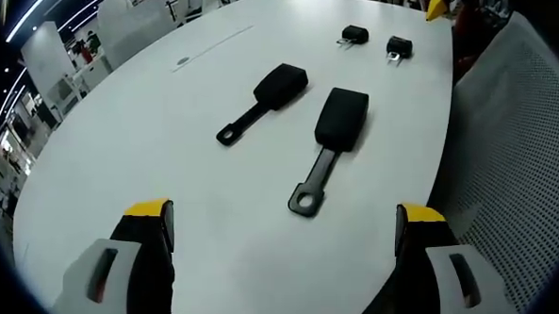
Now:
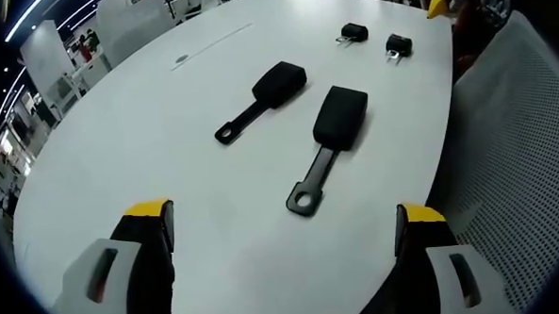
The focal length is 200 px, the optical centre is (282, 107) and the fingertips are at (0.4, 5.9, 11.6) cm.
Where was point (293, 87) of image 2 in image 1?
[294, 89]
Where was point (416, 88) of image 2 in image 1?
[414, 91]
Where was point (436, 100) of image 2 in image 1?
[437, 101]
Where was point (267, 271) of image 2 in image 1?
[263, 271]
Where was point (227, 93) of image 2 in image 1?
[228, 95]
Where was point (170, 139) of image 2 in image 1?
[170, 142]
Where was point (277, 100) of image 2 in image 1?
[278, 102]
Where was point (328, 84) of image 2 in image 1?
[329, 86]
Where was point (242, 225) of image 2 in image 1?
[240, 227]
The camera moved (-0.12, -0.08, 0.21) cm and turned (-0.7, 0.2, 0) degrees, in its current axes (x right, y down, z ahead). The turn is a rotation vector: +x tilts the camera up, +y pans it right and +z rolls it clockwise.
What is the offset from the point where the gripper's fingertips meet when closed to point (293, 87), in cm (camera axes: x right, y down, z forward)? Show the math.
Match in image 1: (294, 89)
Lens distortion: small
Without the rotation = (294, 89) rotated by (0.7, -0.2, 0) degrees = (293, 87)
Disparity in x = 293 - 293 = 0 px, too small to triangulate
Estimated depth ≈ 28.0 cm
Right of the camera = (x - centre x) · depth / focal length = (293 - 282) · 28.0 / 200 = 1.5 cm
Down from the camera = (y - centre y) · depth / focal length = (87 - 107) · 28.0 / 200 = -2.8 cm
From the fingertips = (right, down, depth) - fingertips = (1.5, -2.8, 28.0) - (0.4, 5.9, 11.6) = (1.1, -8.7, 16.4) cm
Between the fingers? no
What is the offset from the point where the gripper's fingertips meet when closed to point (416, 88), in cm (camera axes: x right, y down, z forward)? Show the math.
Match in image 1: (414, 91)
Lens distortion: too large to triangulate
Estimated depth ≈ 25.6 cm
Right of the camera ≈ 20.6 cm
Down from the camera ≈ -3.0 cm
From the fingertips = (right, down, depth) - fingertips = (20.6, -3.0, 25.6) - (0.4, 5.9, 11.6) = (20.2, -8.9, 14.0) cm
Between the fingers? no
